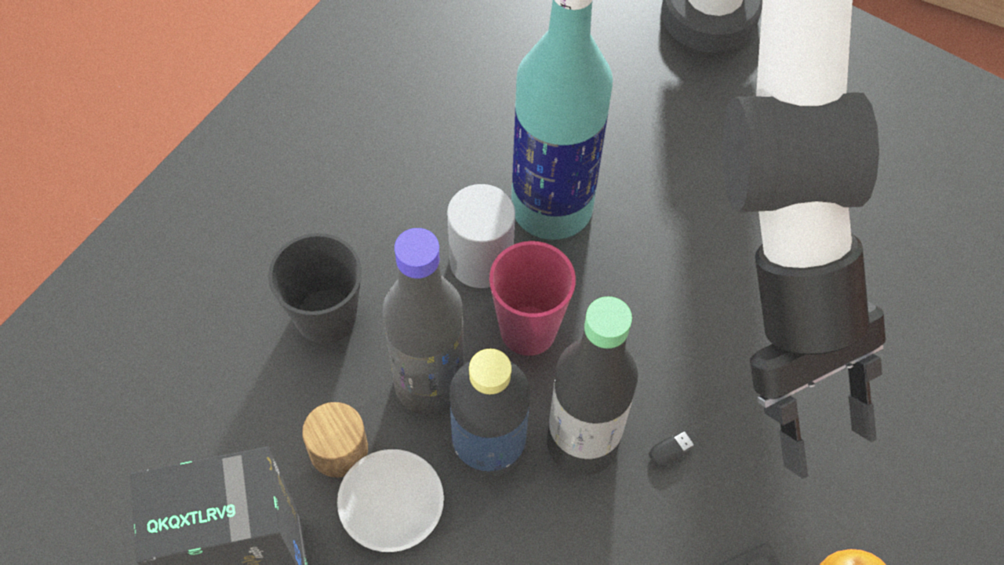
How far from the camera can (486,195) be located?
101.1 centimetres

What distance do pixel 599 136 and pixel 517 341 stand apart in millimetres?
184

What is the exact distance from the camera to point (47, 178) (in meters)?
1.854

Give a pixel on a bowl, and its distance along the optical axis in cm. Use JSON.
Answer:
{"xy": [390, 501], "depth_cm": 96.5}

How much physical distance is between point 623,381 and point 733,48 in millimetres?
477

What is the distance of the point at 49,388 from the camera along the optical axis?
1.011m

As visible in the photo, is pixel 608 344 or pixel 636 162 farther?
pixel 636 162

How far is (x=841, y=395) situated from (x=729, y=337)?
10.5 cm

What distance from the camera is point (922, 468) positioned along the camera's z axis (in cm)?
98.9

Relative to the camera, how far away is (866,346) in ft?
2.778

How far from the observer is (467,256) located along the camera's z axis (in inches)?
40.07

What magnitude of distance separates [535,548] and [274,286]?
0.299 meters

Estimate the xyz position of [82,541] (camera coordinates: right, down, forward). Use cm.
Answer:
(-33.3, 20.6, 95.0)

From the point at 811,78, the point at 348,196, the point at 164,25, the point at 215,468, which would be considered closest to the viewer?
the point at 811,78

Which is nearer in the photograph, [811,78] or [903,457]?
[811,78]

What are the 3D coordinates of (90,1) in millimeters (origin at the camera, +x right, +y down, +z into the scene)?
(-696, -476, 2022)

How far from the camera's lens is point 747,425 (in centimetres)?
100.5

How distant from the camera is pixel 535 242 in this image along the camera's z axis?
97.6cm

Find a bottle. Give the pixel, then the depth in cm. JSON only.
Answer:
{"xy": [593, 391], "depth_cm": 84.7}
